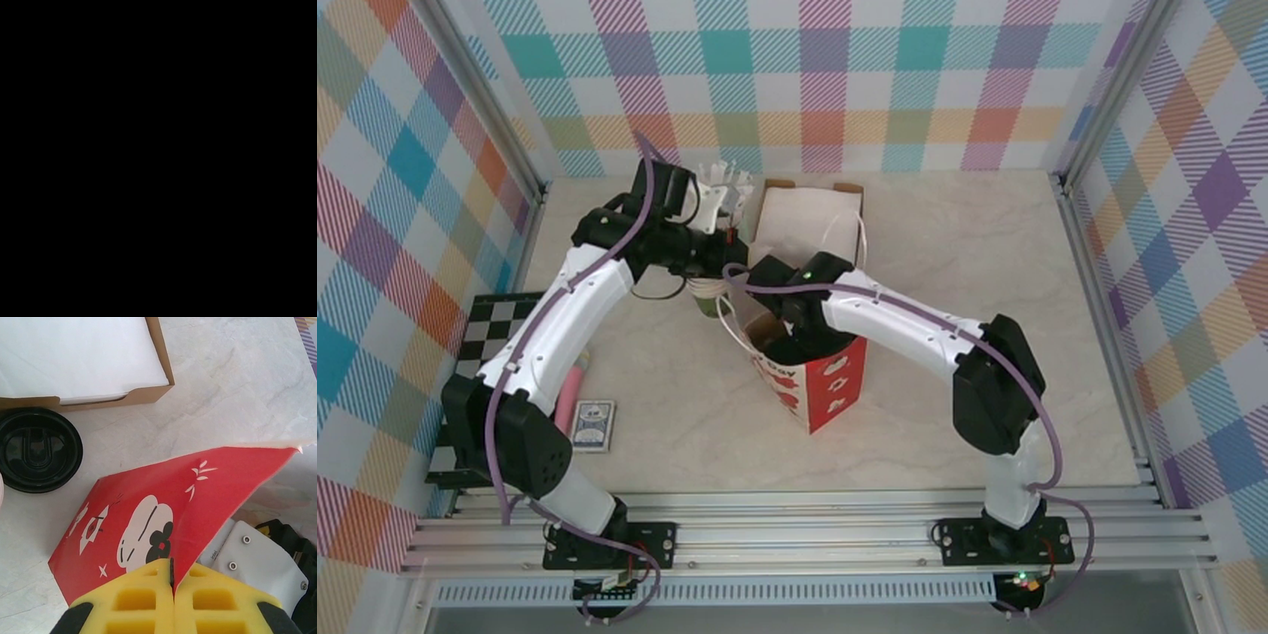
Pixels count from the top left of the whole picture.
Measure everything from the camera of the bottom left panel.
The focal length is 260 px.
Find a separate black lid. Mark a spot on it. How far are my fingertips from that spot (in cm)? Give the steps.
Where the fingertips would meet: pixel (175, 574), depth ~ 9.3 cm
Separate black lid: pixel (33, 449), depth ~ 27.8 cm
Forward = object depth - fingertip depth = 27.8 - 9.3 = 18.5 cm
Right of the fingertips ~ -15.1 cm
Down from the fingertips ~ -6.4 cm
Total distance = sqrt(forward**2 + right**2 + down**2) = sqrt(18.5**2 + (-15.1)**2 + (-6.4)**2) = 24.7 cm
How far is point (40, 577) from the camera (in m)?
0.280
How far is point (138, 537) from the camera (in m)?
0.128
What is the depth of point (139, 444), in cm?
36.2
